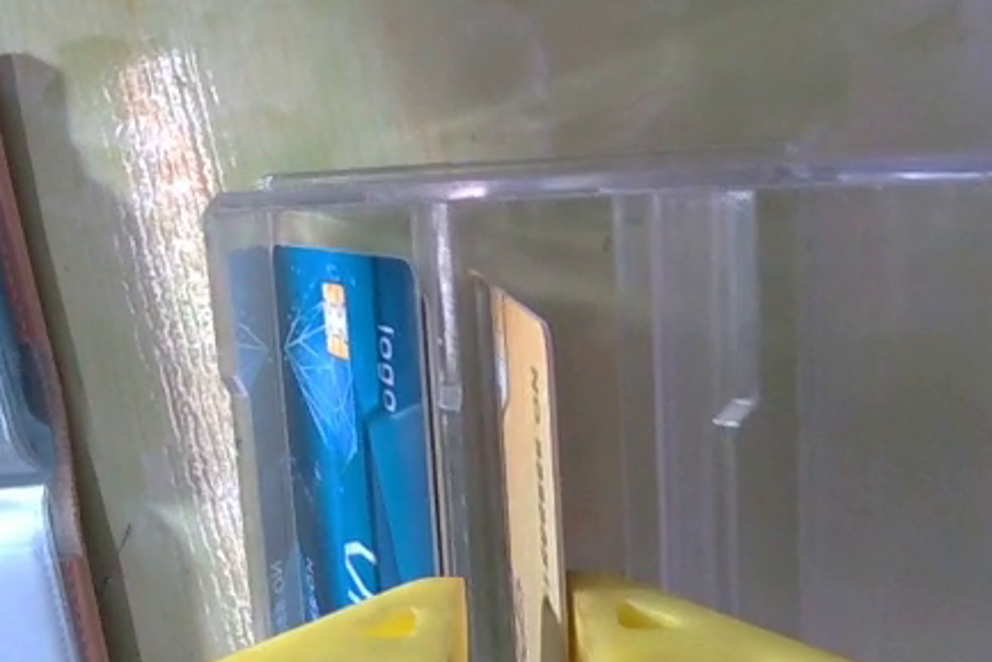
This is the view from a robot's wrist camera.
In Hebrew reading order, which of the yellow-tan credit card seen at x=532, y=450 or the blue credit card seen at x=351, y=429 would be read first?
the yellow-tan credit card
Turned a quarter turn counterclockwise, would the blue credit card seen at x=351, y=429 sit above the yellow-tan credit card seen at x=532, y=450 in the picture?
no
If the image were mirrored left to right before planning, on which side, left or right, would the tray seen at x=791, y=175 appear?
left
